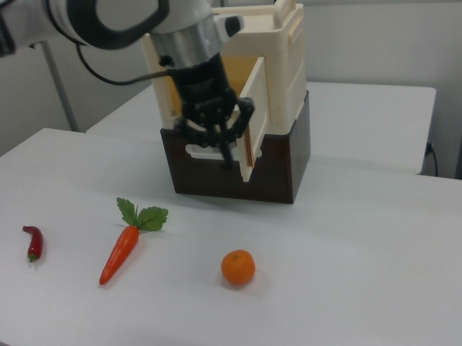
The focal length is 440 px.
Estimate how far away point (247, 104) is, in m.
0.637
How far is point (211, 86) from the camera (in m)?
0.590
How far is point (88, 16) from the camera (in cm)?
46.7
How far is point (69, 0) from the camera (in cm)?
46.4
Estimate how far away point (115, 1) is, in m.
0.467
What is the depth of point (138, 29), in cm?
49.6
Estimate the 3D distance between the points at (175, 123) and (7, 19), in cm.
25.0
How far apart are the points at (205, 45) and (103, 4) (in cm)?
13.9
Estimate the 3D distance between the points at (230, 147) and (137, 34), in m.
0.236
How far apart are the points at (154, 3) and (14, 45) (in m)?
0.190
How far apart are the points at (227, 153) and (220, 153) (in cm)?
1.2
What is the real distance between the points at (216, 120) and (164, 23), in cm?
16.5
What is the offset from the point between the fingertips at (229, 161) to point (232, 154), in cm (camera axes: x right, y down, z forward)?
0.5, -1.1, -1.5
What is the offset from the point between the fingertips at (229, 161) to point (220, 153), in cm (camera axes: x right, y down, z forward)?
-1.3, -1.2, -1.8
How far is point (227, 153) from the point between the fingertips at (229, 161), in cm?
2.6
